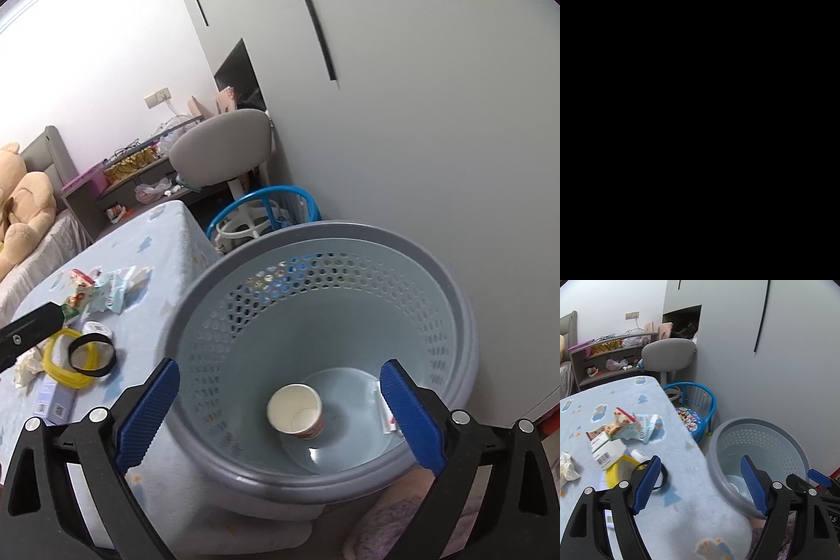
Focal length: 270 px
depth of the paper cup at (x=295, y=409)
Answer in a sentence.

The camera is separated from the paper cup at (x=295, y=409) by 33.1cm.

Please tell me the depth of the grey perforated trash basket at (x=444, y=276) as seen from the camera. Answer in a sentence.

The camera is separated from the grey perforated trash basket at (x=444, y=276) by 18.1cm.

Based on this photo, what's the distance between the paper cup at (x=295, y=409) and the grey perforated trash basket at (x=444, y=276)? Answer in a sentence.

Measured point to point, the paper cup at (x=295, y=409) and the grey perforated trash basket at (x=444, y=276) are 25.9cm apart.

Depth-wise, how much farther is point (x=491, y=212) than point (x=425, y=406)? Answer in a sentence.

From the camera, point (x=491, y=212) is more distant than point (x=425, y=406) by 14.4cm.

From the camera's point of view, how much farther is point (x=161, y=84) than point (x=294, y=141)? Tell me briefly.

Relative to point (x=294, y=141), point (x=161, y=84) is further back by 57.5cm.

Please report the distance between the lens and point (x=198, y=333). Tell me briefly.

Point (x=198, y=333) has a depth from the camera of 25.7cm.

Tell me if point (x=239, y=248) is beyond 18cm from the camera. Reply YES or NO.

YES

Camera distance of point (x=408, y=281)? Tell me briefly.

In camera coordinates, point (x=408, y=281) has a depth of 24.0cm.

